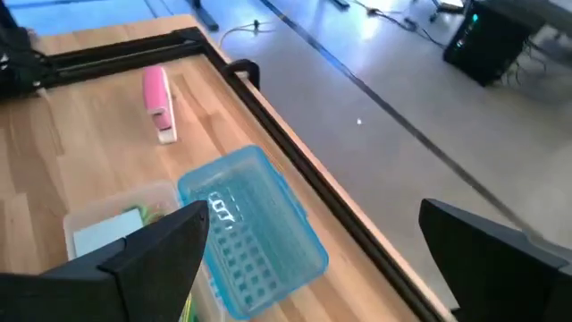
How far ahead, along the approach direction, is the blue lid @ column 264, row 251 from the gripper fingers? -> 230 millimetres or so.
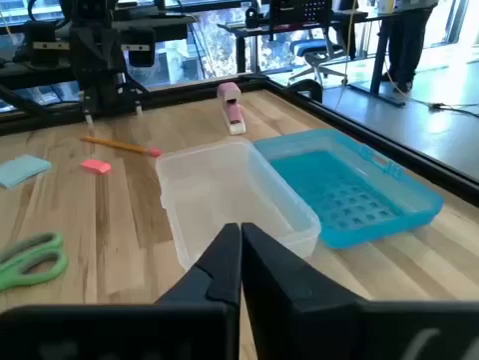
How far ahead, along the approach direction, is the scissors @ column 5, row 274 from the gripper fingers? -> 162 millimetres or so.
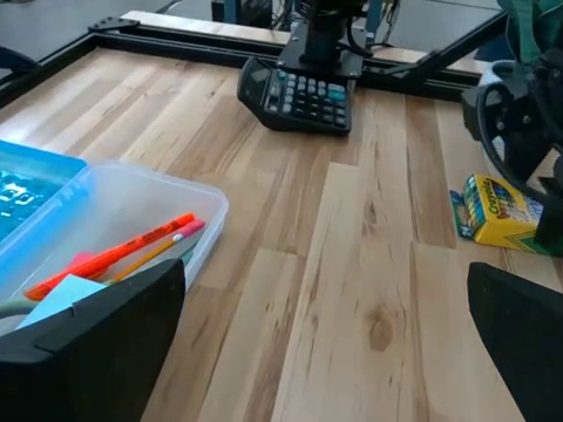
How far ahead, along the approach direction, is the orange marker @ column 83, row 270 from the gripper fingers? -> 151 millimetres or so.
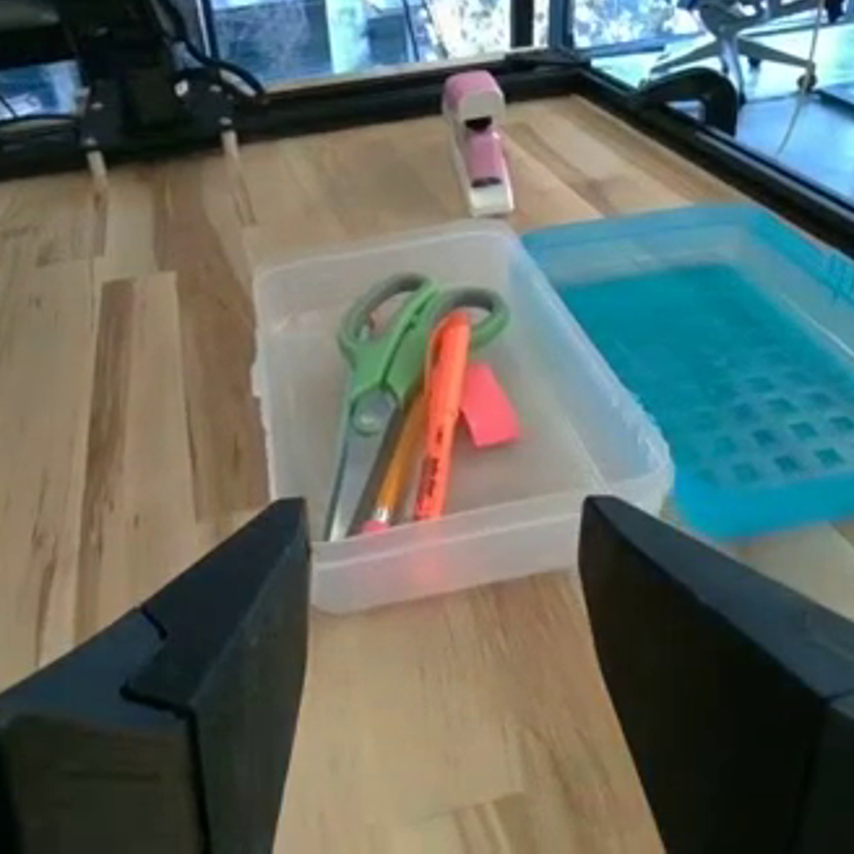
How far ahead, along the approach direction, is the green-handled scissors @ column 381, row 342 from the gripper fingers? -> 272 millimetres or so.
